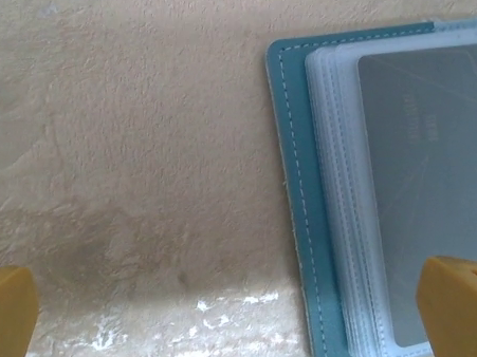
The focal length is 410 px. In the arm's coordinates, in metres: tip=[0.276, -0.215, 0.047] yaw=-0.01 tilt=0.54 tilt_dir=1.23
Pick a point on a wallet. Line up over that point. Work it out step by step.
Wallet: pixel (419, 129)
Going straight down, the gripper lands at: (201, 248)
Gap right in the image ~ 0.063 m
Gap up in the image ~ 0.037 m
Image right, in the arm's axes = (cos(yaw), sin(yaw)) = (cos(-0.01), sin(-0.01)) = (1.000, -0.010)
Image up, in the arm's axes = (-sin(yaw), cos(yaw)) = (0.010, 1.000)
Move = gap right * image right + gap up * image up = 0.063 * (1.000, -0.010) + 0.037 * (0.010, 1.000) = (0.063, 0.036) m
Goal = tip + move = (0.276, -0.215) + (0.063, 0.036) = (0.339, -0.179) m
Length of the move = sqrt(0.063**2 + 0.036**2) = 0.073 m
Lined up already (within 0.02 m)? 0.073 >= 0.02, so no
